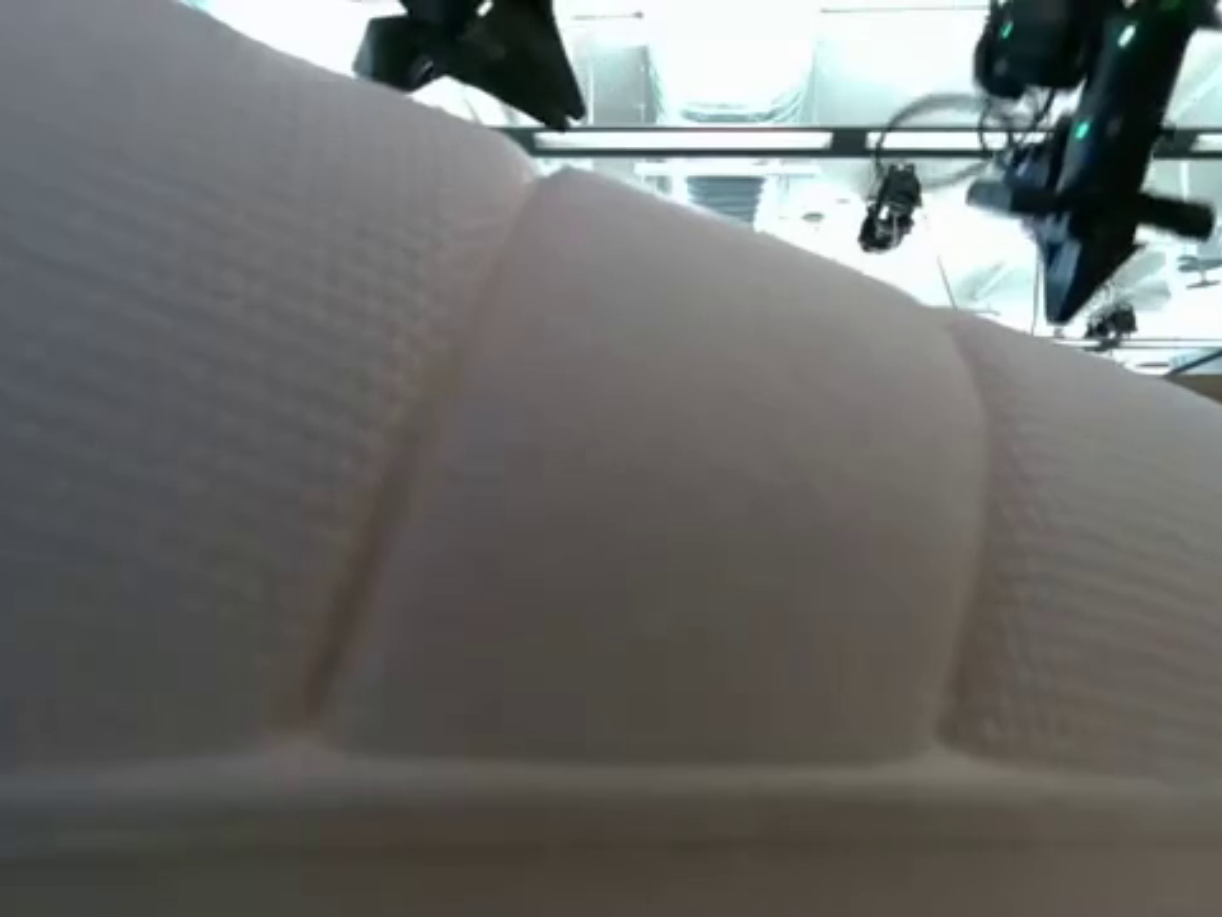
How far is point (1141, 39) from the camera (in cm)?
52.8
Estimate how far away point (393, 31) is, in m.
0.488
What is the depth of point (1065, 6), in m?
0.579
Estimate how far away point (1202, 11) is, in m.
0.509
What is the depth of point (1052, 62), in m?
0.567
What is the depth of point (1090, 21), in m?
0.556
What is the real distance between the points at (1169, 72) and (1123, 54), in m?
0.033
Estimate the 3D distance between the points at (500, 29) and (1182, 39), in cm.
42.5
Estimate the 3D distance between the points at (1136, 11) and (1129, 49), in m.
0.023
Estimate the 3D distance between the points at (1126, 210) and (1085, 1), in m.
0.143
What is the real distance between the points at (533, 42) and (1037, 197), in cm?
32.6
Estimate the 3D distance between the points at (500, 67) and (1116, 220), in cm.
43.1
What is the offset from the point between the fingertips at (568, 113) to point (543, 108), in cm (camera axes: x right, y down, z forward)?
-1.4, 0.0, -0.7
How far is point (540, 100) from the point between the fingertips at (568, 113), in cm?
1.8
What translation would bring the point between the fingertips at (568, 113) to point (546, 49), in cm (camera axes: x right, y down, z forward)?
-0.8, -2.4, -3.0
